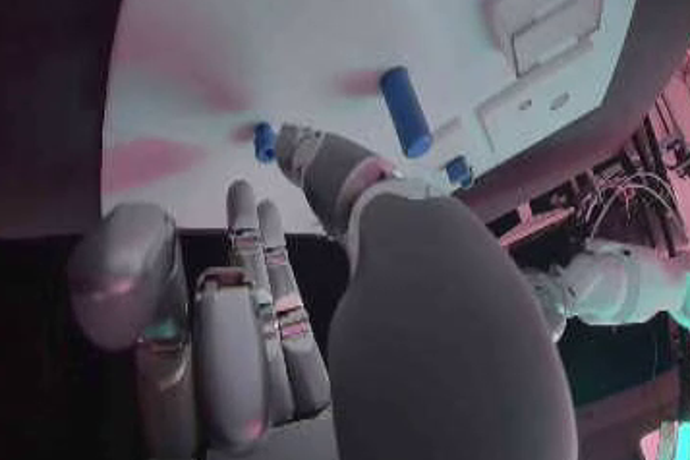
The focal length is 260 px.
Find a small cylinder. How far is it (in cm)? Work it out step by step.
Location: (414, 138)
Edge pixels: (391, 71), (420, 153)
Apparent size = √((420 - 391)² + (153 - 71)²) = 87 px
Actual size ≈ 4.1 cm
Depth = focal length · actual size / apparent size = 260 · 4.1 / 87 = 12.3 cm
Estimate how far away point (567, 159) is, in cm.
38.4
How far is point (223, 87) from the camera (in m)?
0.109
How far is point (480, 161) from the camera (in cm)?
28.0
